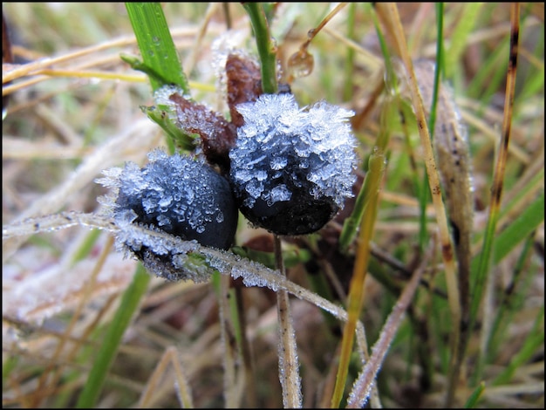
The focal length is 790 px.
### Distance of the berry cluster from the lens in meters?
About 0.051 m.

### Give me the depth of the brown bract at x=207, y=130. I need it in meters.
About 0.056 m.

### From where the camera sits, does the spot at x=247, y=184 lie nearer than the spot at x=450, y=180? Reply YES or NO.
YES.

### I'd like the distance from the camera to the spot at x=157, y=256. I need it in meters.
About 0.052 m.

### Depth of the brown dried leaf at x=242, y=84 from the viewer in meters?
About 0.061 m.

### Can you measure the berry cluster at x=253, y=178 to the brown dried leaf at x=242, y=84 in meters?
About 0.013 m.

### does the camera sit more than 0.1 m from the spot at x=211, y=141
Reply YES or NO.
NO.

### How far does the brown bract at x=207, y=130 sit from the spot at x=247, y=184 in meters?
About 0.007 m.

